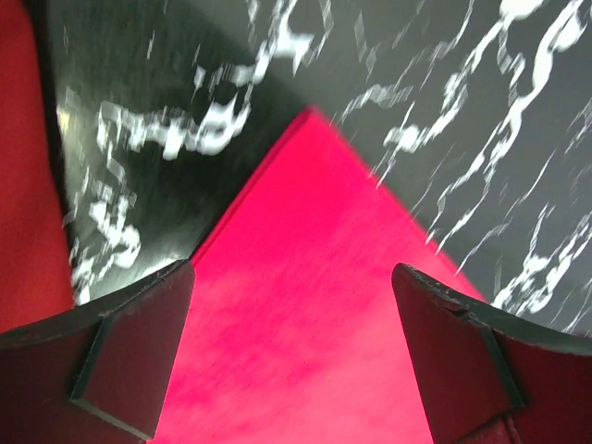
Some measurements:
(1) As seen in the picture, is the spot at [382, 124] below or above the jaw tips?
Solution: above
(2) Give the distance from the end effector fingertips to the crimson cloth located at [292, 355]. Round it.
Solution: 9cm
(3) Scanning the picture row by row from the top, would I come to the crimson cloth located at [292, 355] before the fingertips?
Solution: no
